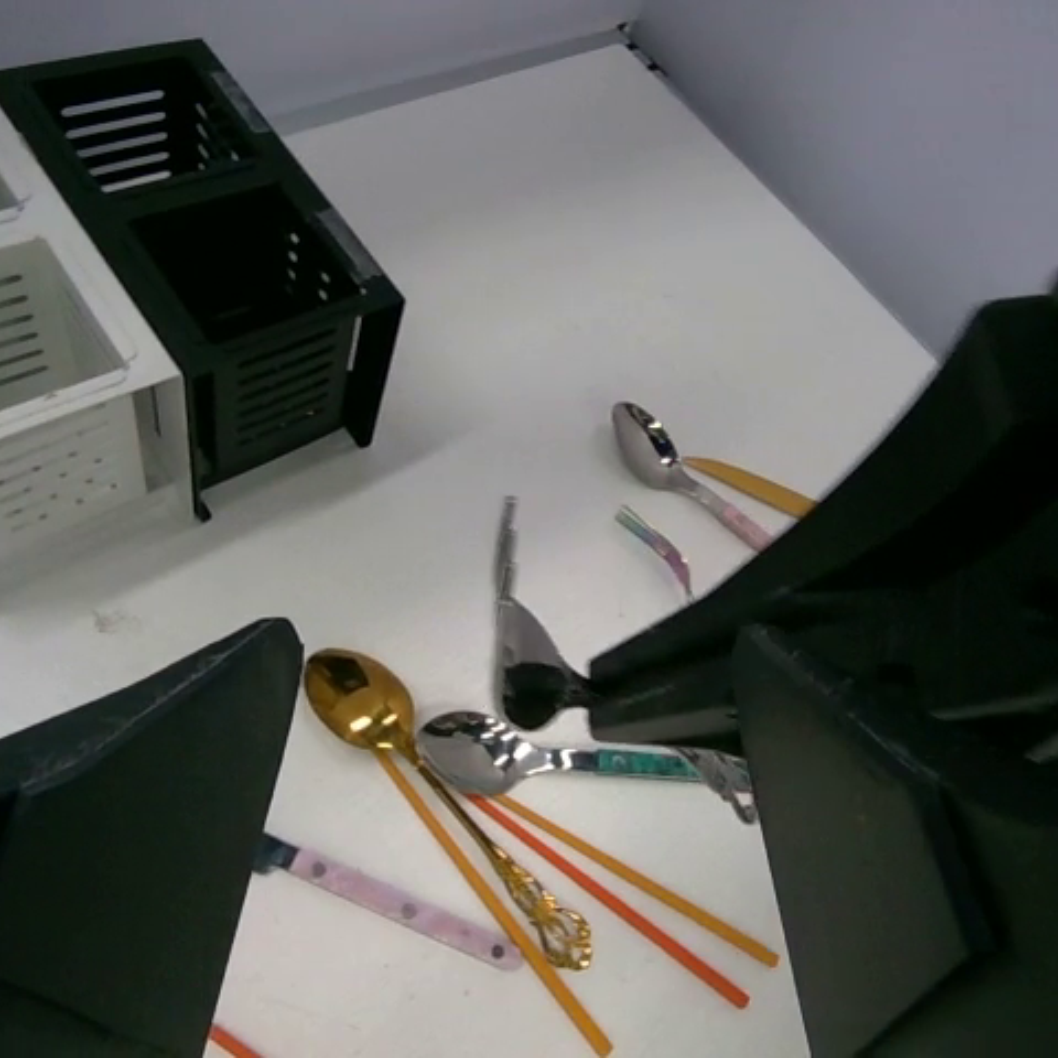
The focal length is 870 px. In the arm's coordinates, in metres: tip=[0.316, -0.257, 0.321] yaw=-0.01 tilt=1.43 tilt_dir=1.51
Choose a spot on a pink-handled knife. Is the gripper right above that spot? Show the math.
Pink-handled knife: pixel (404, 904)
Where the gripper would land: (336, 894)
Gap right in the picture ~ 0.031 m
Gap up in the picture ~ -0.003 m
Picture right, in the arm's axes = (cos(yaw), sin(yaw)) = (cos(-0.01), sin(-0.01)) = (1.000, -0.010)
Picture up, in the arm's axes = (-sin(yaw), cos(yaw)) = (0.010, 1.000)
Move = gap right * picture right + gap up * picture up = 0.031 * (1.000, -0.010) + (-0.003) * (0.010, 1.000) = (0.031, -0.003) m
Goal = tip + move = (0.316, -0.257) + (0.031, -0.003) = (0.347, -0.260) m
Distance to move = sqrt(0.031**2 + (-0.003)**2) = 0.031 m
Lined up (within 0.02 m)? 0.031 >= 0.02, so no
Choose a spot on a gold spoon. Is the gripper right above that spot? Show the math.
Gold spoon: pixel (360, 695)
Where the gripper would land: (336, 894)
Gap right in the picture ~ -0.001 m
Gap up in the picture ~ 0.092 m
Picture right, in the arm's axes = (cos(yaw), sin(yaw)) = (cos(-0.01), sin(-0.01)) = (1.000, -0.010)
Picture up, in the arm's axes = (-sin(yaw), cos(yaw)) = (0.010, 1.000)
Move = gap right * picture right + gap up * picture up = -0.001 * (1.000, -0.010) + 0.092 * (0.010, 1.000) = (0.000, 0.092) m
Goal = tip + move = (0.316, -0.257) + (0.000, 0.092) = (0.316, -0.165) m
Distance to move = sqrt(0.000**2 + 0.092**2) = 0.092 m
Lined up (within 0.02 m)? 0.092 >= 0.02, so no
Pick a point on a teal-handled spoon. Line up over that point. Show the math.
Teal-handled spoon: pixel (492, 752)
Where the gripper would land: (336, 894)
Gap right in the picture ~ 0.066 m
Gap up in the picture ~ 0.068 m
Picture right, in the arm's axes = (cos(yaw), sin(yaw)) = (cos(-0.01), sin(-0.01)) = (1.000, -0.010)
Picture up, in the arm's axes = (-sin(yaw), cos(yaw)) = (0.010, 1.000)
Move = gap right * picture right + gap up * picture up = 0.066 * (1.000, -0.010) + 0.068 * (0.010, 1.000) = (0.067, 0.067) m
Goal = tip + move = (0.316, -0.257) + (0.067, 0.067) = (0.383, -0.190) m
Distance to move = sqrt(0.067**2 + 0.067**2) = 0.095 m
Lined up already (within 0.02 m)? 0.095 >= 0.02, so no
